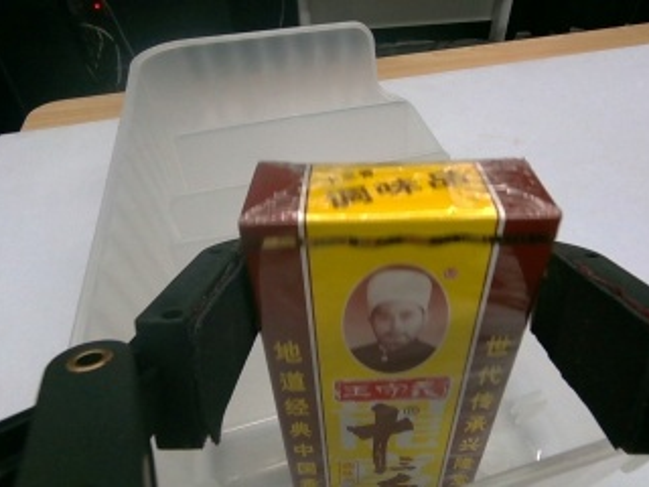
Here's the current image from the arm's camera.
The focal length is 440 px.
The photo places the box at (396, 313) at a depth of 8.2 centimetres.
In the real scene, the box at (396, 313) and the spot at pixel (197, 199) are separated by 13.7 centimetres, point to point.
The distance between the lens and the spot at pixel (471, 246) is 7.4 centimetres.
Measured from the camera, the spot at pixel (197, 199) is 19.6 centimetres away.
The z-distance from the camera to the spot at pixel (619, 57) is 40.6 centimetres.
